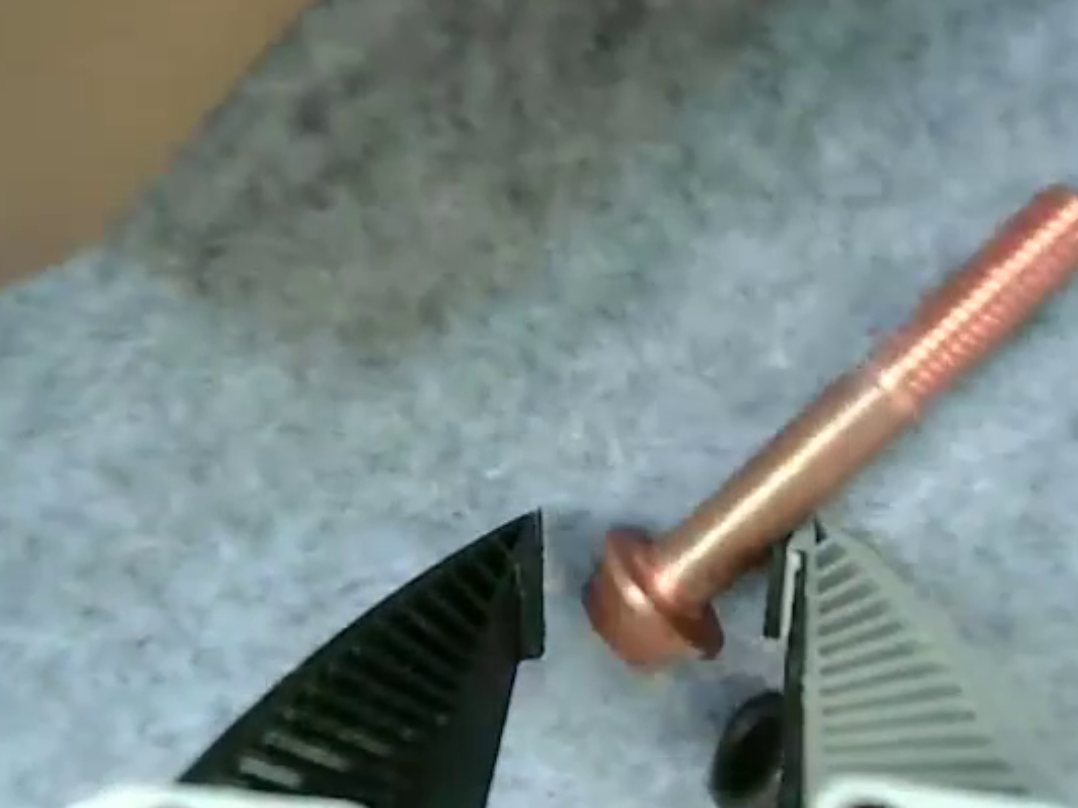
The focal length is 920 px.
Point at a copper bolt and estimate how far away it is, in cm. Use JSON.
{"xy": [655, 588], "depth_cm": 12.2}
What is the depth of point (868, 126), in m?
0.103
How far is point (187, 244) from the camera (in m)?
0.111
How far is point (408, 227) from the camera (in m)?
0.110
